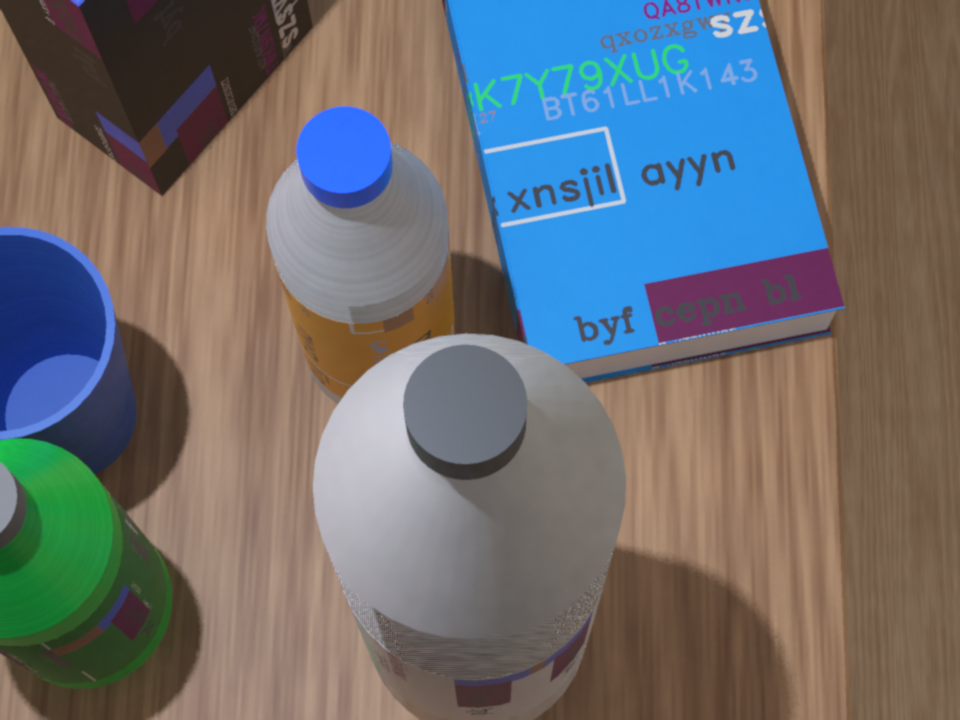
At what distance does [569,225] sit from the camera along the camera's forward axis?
0.77m

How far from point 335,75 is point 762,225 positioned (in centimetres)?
20.0

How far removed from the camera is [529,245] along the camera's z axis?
0.76 meters

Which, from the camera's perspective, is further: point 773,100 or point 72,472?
point 773,100

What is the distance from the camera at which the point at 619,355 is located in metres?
0.76

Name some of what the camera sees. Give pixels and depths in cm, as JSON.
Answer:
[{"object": "cup", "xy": [61, 351], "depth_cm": 77.7}]

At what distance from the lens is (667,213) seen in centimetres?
76.6

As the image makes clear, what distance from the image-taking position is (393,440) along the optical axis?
1.582 feet

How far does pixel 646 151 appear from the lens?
77.4cm

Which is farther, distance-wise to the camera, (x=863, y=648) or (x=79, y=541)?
(x=863, y=648)

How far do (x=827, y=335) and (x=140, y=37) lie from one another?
0.30 meters

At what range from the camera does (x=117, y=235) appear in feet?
2.63

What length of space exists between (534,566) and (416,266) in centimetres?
17.2

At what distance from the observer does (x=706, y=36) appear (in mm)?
790

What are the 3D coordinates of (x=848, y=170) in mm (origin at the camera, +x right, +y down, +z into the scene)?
(339, -174, 1730)

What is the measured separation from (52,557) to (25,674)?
15.0 centimetres

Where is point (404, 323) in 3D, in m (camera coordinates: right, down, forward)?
(-0.027, -0.013, 0.676)

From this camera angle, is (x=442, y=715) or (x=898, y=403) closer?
(x=442, y=715)
